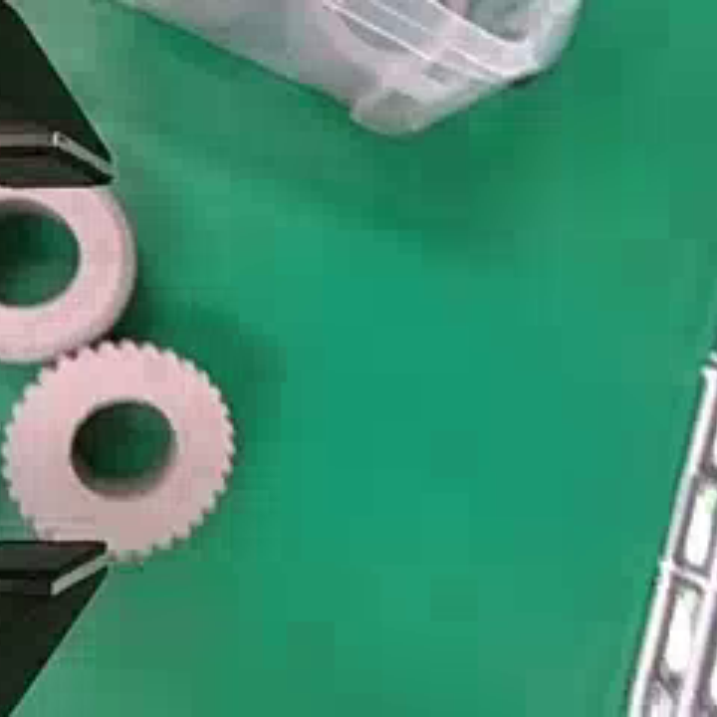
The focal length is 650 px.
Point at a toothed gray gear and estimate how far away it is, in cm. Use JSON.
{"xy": [112, 374], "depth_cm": 30.8}
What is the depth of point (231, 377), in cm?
38.0
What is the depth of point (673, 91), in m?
0.501
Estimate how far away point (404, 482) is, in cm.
42.9
